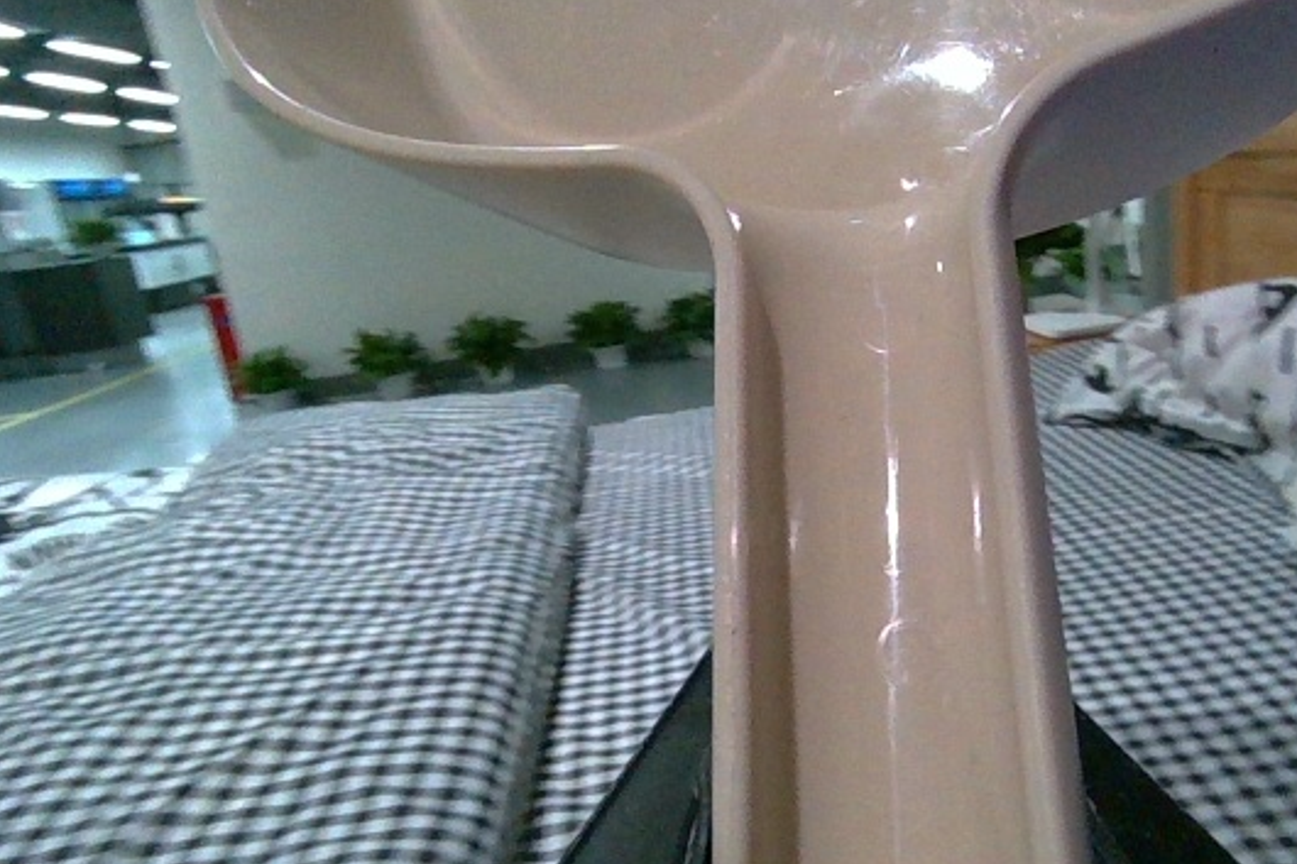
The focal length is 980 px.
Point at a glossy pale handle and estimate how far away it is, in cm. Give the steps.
Pixel: (896, 777)
Opposite edges: (717, 640), (1056, 614)
Apparent span = sqrt((1056 - 717)^2 + (640 - 614)^2) = 340 px
Physical span ≈ 2.7 cm
Depth = focal length * physical span / apparent span = 980 * 2.7 / 340 = 7.8 cm
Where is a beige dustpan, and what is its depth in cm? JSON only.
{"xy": [821, 89], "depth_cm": 16.8}
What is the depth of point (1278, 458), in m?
0.937
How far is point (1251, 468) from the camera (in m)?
1.058
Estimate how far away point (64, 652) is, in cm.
76.7
